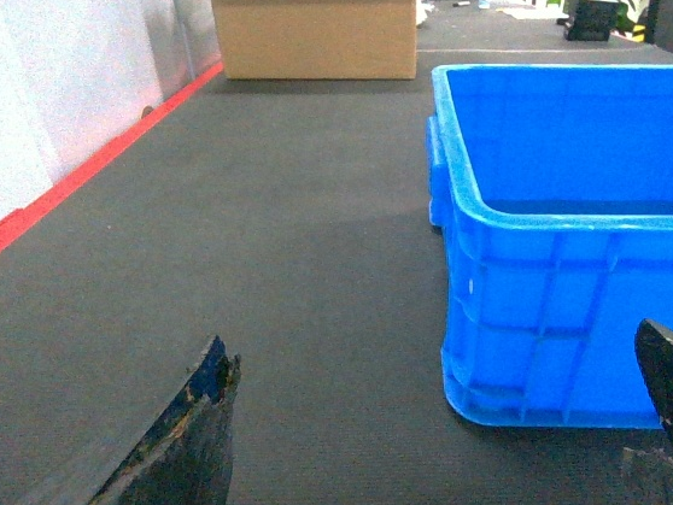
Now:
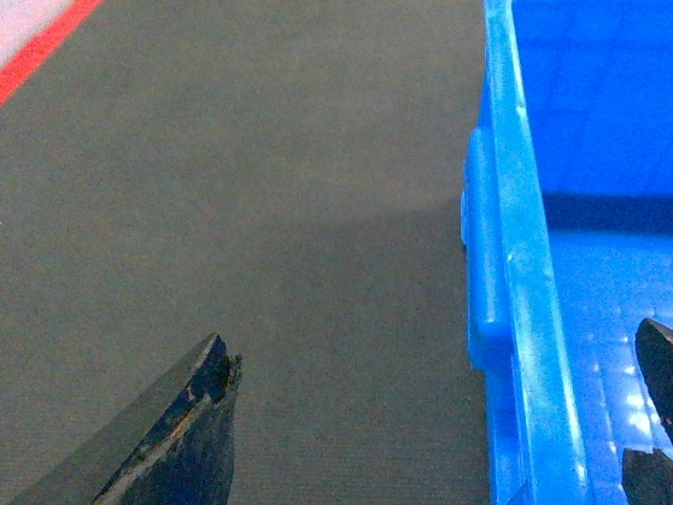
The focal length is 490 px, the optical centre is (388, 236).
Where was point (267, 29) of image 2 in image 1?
[286, 128]
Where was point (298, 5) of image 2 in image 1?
[308, 116]
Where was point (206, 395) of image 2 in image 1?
on the gripper
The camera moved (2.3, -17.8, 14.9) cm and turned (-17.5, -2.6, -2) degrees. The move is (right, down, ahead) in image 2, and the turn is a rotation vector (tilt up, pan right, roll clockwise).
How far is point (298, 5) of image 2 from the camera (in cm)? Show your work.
In image 1: (308, 116)
Lens distortion: small
Corrected for the turn = (308, 116) rotated by (17.5, 2.6, 2) degrees = (329, -63)
Shift in y = -63 − 5 = -68 px
Pixels from centre = -63 − 236 = -299 px
Depth = (focal length × move down − pixels from centre × move ahead) / shift = (490 × (-17.8) − (-299) × 14.9) / (-68) = (-8722 − (-4455.1)) / (-68) = -4266.9 / (-68) = 62.7 cm
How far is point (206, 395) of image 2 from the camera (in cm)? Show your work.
In image 1: it moves with the camera, so can't triangulate
Estimated depth ≈ 8.5 cm
